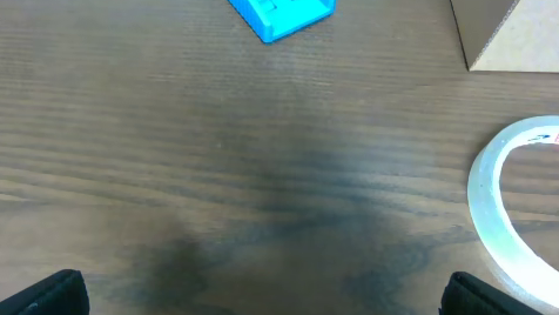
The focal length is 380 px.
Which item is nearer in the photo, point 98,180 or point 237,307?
point 237,307

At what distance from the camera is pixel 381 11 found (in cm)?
24.7

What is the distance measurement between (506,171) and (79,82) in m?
0.24

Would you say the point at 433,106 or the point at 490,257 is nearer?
the point at 490,257

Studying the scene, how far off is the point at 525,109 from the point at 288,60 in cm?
13.4

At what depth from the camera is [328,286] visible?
169 millimetres

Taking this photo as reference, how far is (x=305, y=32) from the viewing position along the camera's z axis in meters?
0.24

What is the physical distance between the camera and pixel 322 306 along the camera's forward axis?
165mm

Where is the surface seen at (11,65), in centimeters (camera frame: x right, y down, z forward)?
(-16.4, -5.6, 22.3)

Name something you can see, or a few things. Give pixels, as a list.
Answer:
- clear tape roll [552,215]

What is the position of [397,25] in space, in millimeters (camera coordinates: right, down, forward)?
(74, -83, 242)

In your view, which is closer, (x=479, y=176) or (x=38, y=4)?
(x=479, y=176)

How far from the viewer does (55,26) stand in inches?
9.34

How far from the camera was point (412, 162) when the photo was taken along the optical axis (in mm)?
198

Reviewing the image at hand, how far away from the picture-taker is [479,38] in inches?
8.36

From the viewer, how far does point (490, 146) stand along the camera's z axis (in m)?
0.19

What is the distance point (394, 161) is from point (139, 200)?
13.0 centimetres
